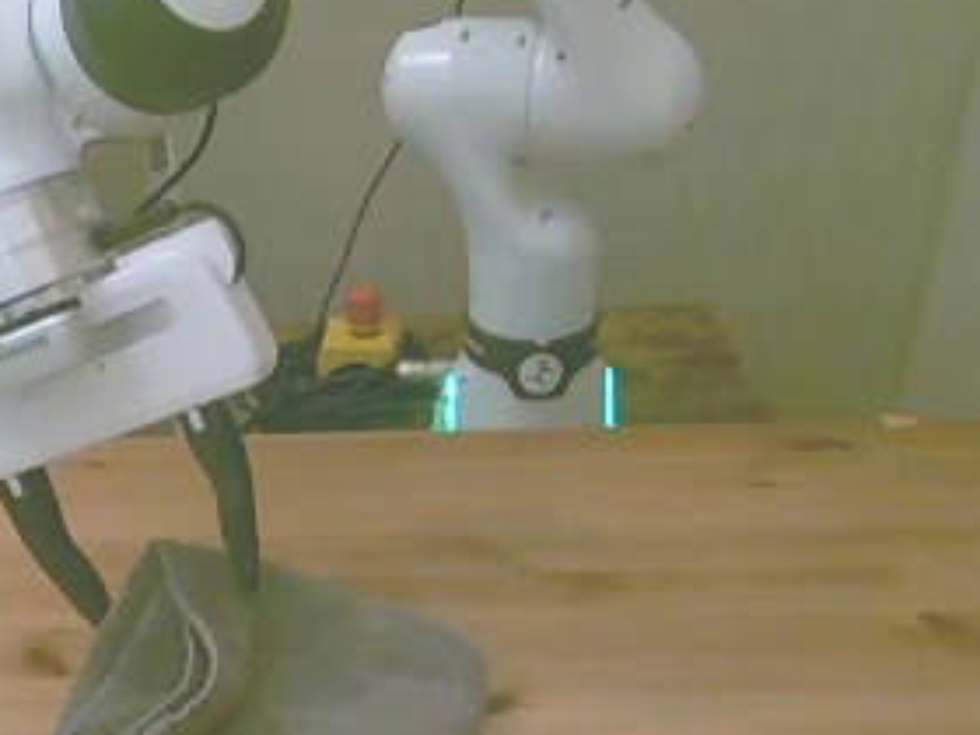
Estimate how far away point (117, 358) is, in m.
0.670
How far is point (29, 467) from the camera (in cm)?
71.1
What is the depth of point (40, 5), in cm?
64.4
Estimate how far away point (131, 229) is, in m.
0.660
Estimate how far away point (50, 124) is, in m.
0.662
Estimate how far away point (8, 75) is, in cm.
63.6
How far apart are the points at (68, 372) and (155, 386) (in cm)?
4.6
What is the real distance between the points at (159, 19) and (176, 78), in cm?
2.7
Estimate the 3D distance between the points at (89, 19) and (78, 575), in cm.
27.8
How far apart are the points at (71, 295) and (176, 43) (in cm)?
13.5
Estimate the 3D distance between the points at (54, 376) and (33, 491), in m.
0.067
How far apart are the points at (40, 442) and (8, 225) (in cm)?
11.2
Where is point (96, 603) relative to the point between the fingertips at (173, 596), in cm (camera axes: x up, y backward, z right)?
-0.4, -0.6, -4.2
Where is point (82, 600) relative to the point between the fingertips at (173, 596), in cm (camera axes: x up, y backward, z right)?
-0.2, -0.1, -4.8
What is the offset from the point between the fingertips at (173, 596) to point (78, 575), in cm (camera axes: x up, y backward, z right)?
1.1, 0.2, -4.9
